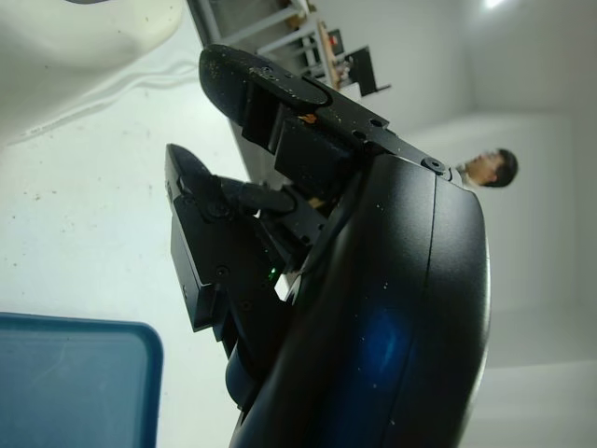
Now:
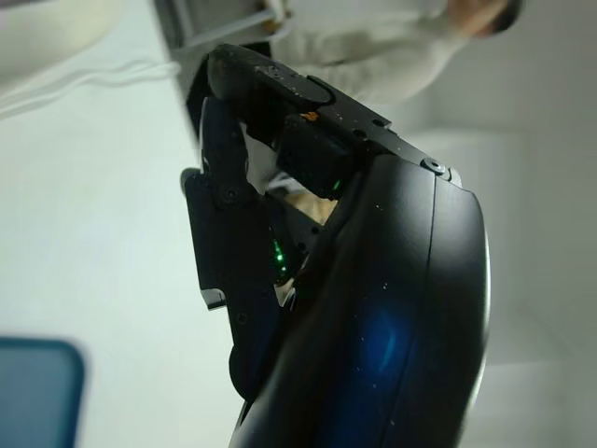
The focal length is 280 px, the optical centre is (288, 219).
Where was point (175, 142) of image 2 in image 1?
[218, 139]
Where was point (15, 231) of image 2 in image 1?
[90, 227]
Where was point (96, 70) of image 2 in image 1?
[146, 74]
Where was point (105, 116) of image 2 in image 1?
[157, 117]
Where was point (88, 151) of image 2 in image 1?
[145, 151]
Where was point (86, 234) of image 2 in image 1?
[148, 229]
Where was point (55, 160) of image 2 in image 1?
[118, 160]
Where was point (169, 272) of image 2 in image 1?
hidden
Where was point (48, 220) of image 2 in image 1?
[116, 216]
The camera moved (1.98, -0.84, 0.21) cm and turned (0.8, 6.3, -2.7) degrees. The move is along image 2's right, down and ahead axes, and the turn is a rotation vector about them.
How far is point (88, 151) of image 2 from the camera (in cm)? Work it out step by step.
Match in image 1: (145, 151)
Lens distortion: small
Corrected for the turn = (145, 151) rotated by (-0.8, -6.3, 2.7) degrees = (108, 143)
Disparity in x = 108 - 88 = 20 px
Pixels from centre = 108 - 288 = -180 px
Depth = (focal length * move right - pixels from centre * move ahead) / disparity = (280 * 1.98 - (-180) * 0.21) / 20 = (554.4 - (-37.8)) / 20 = 592.2 / 20 = 29.6 cm
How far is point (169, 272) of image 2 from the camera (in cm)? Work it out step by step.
Match in image 1: hidden, so can't triangulate
Estimated depth: about 38.0 cm
